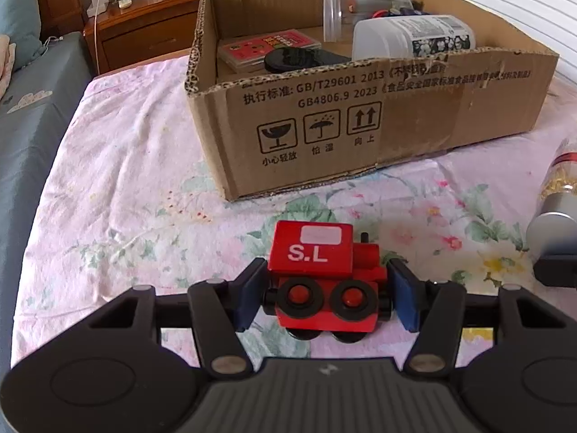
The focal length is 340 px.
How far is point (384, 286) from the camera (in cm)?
12.8
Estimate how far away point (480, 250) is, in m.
0.171
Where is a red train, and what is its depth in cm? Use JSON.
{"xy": [328, 282], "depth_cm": 12.6}
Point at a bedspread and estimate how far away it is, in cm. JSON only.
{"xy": [130, 209], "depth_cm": 19.0}
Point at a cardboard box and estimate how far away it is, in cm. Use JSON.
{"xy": [270, 132], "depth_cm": 16.6}
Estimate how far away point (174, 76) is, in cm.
31.4
